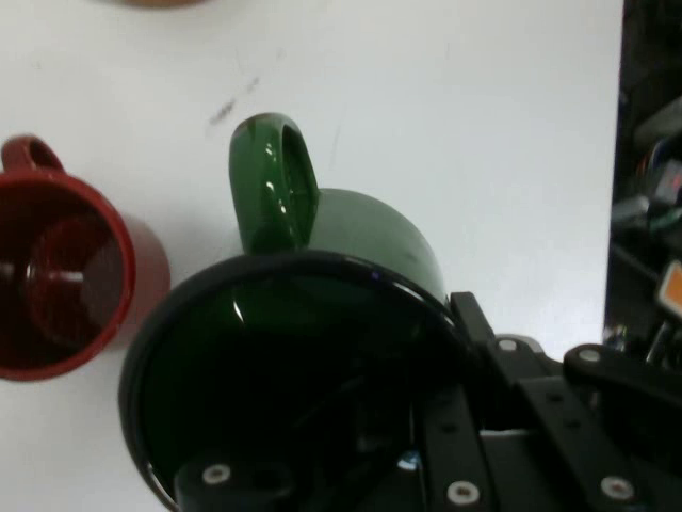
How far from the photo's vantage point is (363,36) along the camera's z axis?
1.318ft

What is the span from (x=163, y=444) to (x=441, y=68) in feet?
1.02

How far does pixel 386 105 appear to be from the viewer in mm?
398

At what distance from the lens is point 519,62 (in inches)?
15.95

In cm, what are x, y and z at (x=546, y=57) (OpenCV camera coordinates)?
(12.8, -12.4, 40.7)

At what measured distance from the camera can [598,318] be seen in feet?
1.30

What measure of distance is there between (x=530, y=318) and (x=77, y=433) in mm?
276

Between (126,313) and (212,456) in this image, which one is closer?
(212,456)

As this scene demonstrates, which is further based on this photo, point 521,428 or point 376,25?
point 376,25

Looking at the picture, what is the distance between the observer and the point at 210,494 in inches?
4.24

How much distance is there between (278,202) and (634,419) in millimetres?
89

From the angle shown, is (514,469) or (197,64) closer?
(514,469)

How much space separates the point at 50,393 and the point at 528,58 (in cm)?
35.2

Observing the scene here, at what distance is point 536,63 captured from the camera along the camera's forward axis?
0.41 m

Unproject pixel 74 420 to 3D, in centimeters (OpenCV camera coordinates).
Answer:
(-15.6, 9.6, 37.8)

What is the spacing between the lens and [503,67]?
15.91 inches

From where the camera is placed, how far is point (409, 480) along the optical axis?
0.360 ft

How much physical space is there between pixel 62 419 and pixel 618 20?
41.8 cm

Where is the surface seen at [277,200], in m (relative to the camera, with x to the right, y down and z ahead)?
(-0.015, -0.013, 0.147)

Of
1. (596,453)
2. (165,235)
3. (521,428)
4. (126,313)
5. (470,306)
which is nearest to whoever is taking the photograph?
(596,453)

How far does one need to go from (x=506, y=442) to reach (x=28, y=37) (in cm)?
38.7

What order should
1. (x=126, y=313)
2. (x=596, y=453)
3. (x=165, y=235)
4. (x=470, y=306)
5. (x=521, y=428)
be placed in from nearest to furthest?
(x=596, y=453) < (x=521, y=428) < (x=470, y=306) < (x=126, y=313) < (x=165, y=235)

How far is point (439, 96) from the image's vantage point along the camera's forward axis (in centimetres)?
40.0
